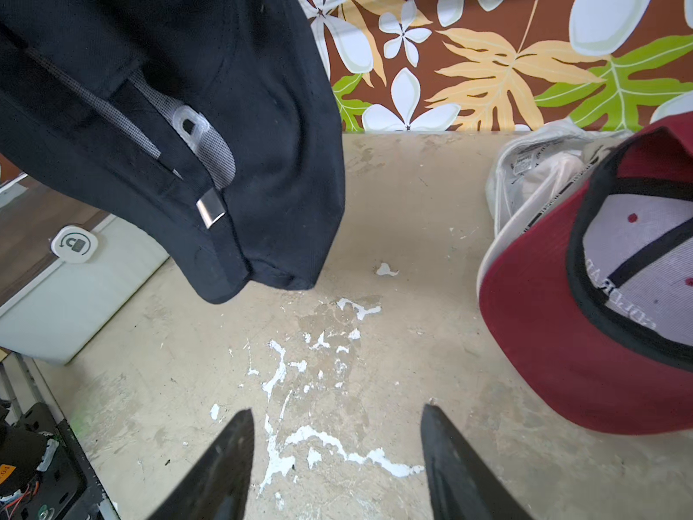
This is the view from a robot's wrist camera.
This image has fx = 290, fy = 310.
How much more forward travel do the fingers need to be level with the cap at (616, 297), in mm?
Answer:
167 mm
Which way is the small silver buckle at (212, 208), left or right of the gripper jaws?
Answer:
left
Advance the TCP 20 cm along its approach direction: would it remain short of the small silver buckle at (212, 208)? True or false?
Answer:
false
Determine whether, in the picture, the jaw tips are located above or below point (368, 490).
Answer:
above
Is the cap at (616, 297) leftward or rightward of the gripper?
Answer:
right
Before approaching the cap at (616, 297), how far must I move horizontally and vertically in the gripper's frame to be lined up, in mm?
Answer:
258 mm to the right / 62 mm down
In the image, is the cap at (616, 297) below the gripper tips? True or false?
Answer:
false
